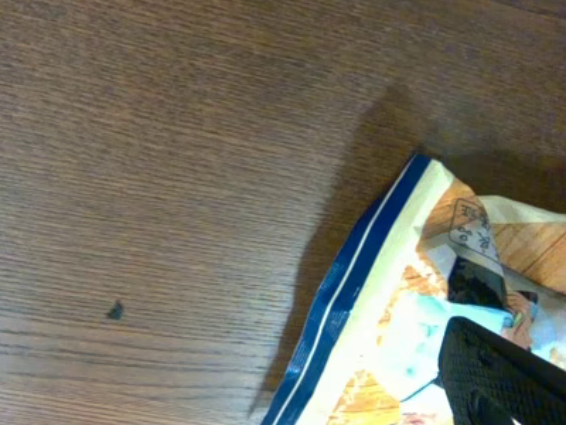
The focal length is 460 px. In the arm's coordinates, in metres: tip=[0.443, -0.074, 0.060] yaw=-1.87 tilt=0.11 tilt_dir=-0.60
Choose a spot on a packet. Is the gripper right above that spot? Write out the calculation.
Packet: pixel (555, 276)
Where the gripper would land: (210, 212)
Offset right in the image ≈ 0.120 m
Offset up in the image ≈ -0.019 m
Image right, in the arm's axes = (cos(yaw), sin(yaw)) = (cos(-1.87), sin(-1.87)) = (-0.295, -0.956)
Image up, in the arm's axes = (-sin(yaw), cos(yaw)) = (0.956, -0.295)
Move = offset right × image right + offset up × image up = 0.120 × (-0.295, -0.956) + (-0.019) × (0.956, -0.295) = (-0.054, -0.109) m
Target = tip + move = (0.443, -0.074) + (-0.054, -0.109) = (0.389, -0.183) m
Distance to move = √((-0.054)² + (-0.109)²) = 0.122 m
Lined up (within 0.02 m)? 0.122 ≥ 0.02, so no
